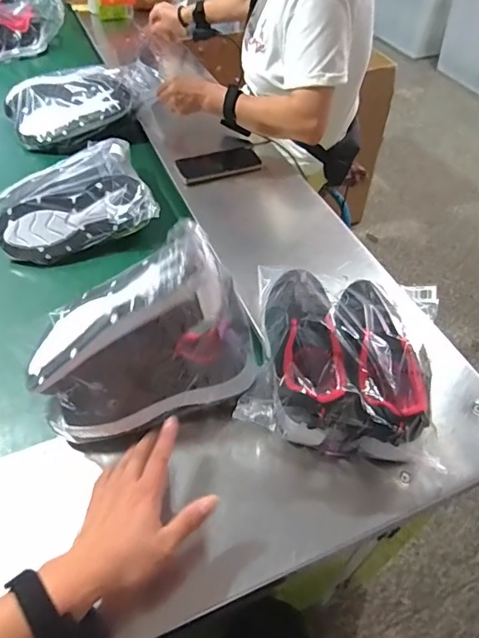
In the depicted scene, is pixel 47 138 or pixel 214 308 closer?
pixel 214 308

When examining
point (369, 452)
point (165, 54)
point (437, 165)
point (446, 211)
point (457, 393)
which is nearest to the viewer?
point (369, 452)

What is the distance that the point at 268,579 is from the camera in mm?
471

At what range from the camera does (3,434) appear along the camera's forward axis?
60.4 centimetres

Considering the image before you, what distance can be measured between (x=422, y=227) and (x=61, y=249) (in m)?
1.555

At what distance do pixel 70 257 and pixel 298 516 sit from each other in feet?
1.866

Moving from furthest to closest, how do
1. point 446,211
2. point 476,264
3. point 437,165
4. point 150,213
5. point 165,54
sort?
1. point 437,165
2. point 446,211
3. point 476,264
4. point 165,54
5. point 150,213

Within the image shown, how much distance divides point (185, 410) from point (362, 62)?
0.830m

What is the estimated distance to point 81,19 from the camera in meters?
1.515

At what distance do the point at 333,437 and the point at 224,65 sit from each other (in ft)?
5.534

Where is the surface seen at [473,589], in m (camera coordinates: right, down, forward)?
(0.556, 0.642, 1.110)

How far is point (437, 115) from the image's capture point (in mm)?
2551

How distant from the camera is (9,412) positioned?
61.9cm

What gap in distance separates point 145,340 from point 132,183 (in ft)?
1.344

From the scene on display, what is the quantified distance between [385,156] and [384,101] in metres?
0.753

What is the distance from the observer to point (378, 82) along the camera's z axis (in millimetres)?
1499

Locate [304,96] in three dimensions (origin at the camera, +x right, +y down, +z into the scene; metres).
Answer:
(0.124, -0.422, 0.884)

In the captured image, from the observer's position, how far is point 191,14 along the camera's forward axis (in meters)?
1.347

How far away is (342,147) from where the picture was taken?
1.144m

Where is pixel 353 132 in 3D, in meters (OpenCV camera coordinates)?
(0.274, -0.450, 1.127)

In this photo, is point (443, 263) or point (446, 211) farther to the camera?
point (446, 211)

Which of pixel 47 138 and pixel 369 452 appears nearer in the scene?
pixel 369 452

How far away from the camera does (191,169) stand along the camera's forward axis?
3.222 feet
